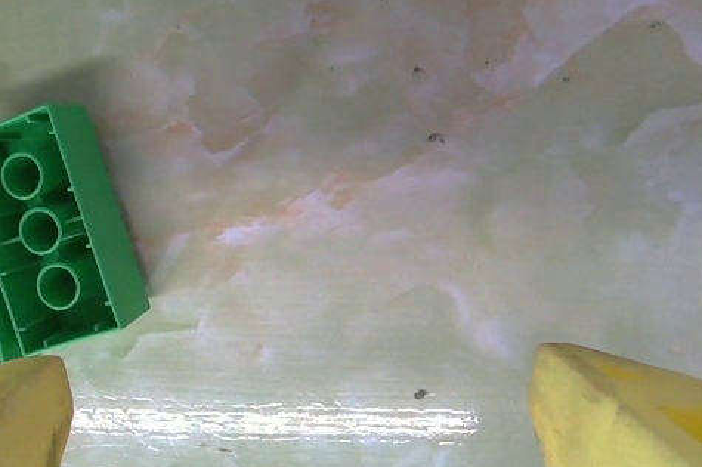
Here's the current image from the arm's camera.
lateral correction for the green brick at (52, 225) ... left
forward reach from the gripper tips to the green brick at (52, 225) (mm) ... 71
